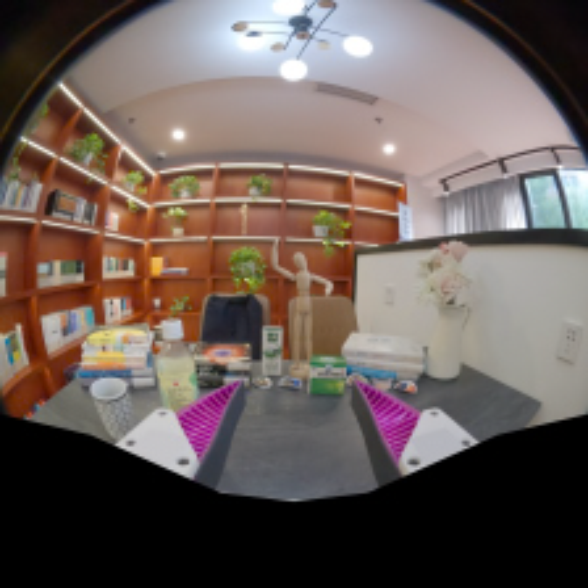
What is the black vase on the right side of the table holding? The vase is actually white, and it holds pale pink and white flowers.
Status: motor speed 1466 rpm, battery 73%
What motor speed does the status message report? 1466 rpm
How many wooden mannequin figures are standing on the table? Just one
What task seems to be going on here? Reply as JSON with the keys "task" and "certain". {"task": "a gripper with open jaws is over a table of assorted objects, possibly about to pick something up", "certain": false}
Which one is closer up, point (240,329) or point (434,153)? Point (240,329), by the look of it.
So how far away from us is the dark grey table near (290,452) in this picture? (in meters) The depth is 0.30 metres.
